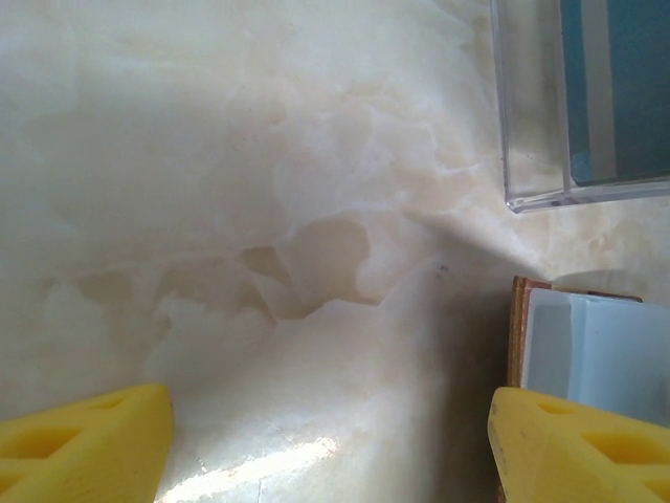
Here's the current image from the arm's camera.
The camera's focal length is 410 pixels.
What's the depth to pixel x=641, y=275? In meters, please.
0.224 meters

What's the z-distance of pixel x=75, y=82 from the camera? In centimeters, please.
8.5 centimeters

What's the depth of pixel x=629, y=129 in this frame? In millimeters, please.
111 millimeters

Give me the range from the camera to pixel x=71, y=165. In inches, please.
3.3 inches

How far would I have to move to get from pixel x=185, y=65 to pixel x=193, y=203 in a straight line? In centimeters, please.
3.3 centimeters

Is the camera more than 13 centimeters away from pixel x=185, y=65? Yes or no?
no

